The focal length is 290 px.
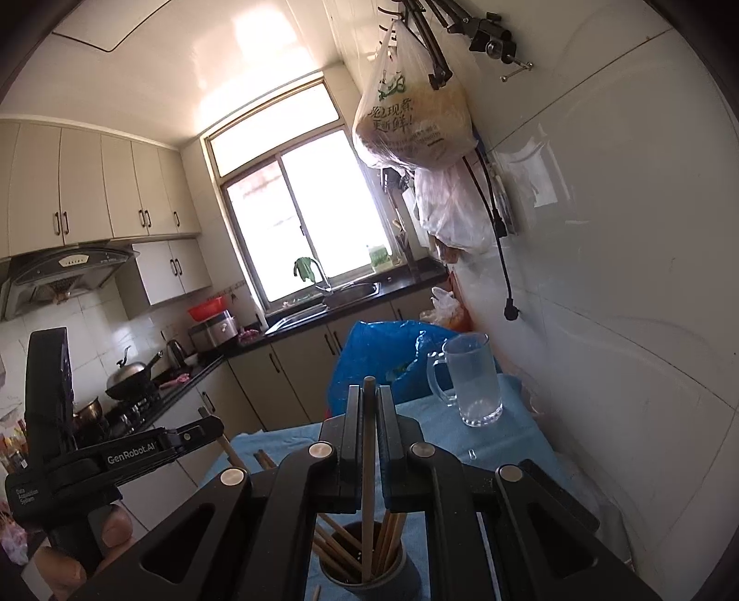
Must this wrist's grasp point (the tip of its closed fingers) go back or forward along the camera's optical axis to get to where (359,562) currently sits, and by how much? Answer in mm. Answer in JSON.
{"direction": "forward", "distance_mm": 79}

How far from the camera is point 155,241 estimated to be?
1.522 m

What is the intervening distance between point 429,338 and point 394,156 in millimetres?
474

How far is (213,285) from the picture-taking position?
210.7 cm

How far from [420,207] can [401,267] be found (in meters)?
1.347

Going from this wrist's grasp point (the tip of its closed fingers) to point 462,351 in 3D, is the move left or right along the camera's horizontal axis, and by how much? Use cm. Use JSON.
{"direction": "right", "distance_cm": 16.0}

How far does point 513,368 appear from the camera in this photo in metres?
0.782

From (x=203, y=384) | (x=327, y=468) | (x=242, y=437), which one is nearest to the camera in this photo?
(x=327, y=468)

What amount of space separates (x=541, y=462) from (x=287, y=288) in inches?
84.15

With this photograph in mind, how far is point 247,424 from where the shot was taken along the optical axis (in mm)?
1645

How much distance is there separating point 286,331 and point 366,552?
1.533 metres

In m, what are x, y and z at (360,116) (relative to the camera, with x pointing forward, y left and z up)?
(0.458, 0.008, 0.405)

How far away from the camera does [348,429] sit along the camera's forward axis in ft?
0.293

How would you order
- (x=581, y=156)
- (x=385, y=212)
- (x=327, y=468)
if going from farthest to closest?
1. (x=385, y=212)
2. (x=581, y=156)
3. (x=327, y=468)

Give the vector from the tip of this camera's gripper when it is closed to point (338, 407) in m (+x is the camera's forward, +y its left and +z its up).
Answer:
(0.669, 0.075, -0.217)

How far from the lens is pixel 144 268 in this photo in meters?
1.383

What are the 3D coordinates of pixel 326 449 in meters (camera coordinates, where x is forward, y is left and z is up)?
(0.077, 0.011, -0.038)

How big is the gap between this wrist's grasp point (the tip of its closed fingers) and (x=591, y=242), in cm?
34.8

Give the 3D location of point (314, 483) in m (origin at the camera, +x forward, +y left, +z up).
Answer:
(0.068, 0.014, -0.045)

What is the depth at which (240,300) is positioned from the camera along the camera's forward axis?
2.121 metres

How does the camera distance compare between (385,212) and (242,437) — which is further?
(385,212)

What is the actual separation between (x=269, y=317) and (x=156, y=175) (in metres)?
1.480

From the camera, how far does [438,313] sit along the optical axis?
123.5 centimetres

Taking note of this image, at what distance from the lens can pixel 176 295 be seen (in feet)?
5.424

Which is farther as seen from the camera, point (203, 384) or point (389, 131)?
point (203, 384)

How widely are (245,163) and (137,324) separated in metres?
1.505

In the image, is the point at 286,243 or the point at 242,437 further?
the point at 286,243
